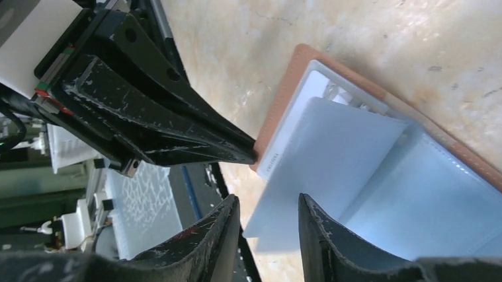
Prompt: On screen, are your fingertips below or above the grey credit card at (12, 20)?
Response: below

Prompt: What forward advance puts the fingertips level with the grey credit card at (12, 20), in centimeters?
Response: 5

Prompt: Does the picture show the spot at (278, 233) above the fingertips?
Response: no

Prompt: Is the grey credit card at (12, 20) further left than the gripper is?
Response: yes

